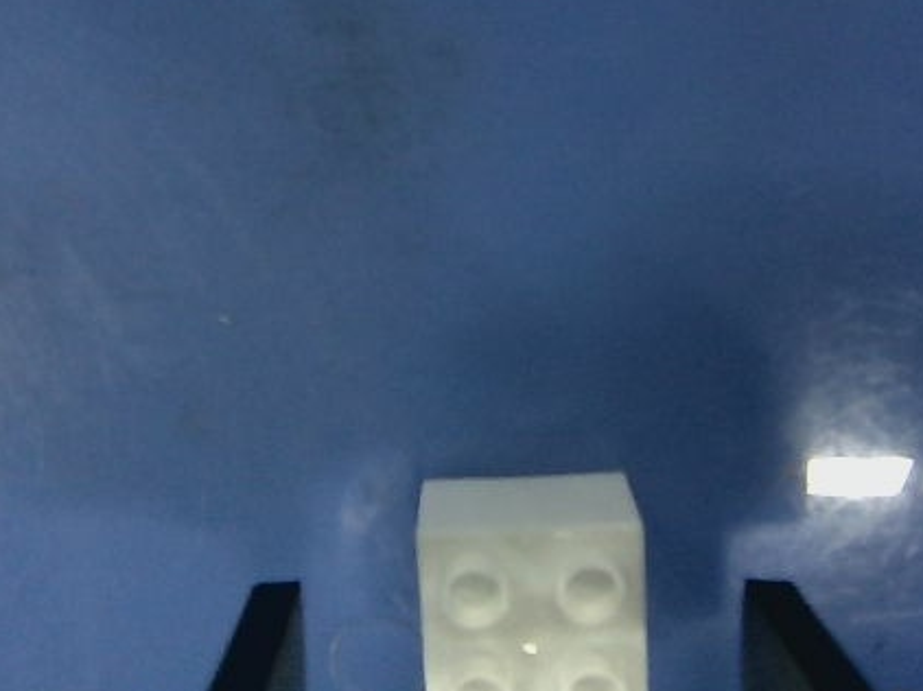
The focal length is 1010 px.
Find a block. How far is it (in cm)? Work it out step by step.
Pixel: (530, 563)
Edges: (421, 608), (644, 599)
Span in pixels = √((644 − 421)² + (608 − 599)²) = 223 px
True span ≈ 3.3 cm
Depth = focal length × true span ÷ span in pixels = 1010 × 3.3 ÷ 223 = 14.9 cm
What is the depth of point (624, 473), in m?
0.164
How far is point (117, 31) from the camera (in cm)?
15.5
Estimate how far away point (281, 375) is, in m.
0.164
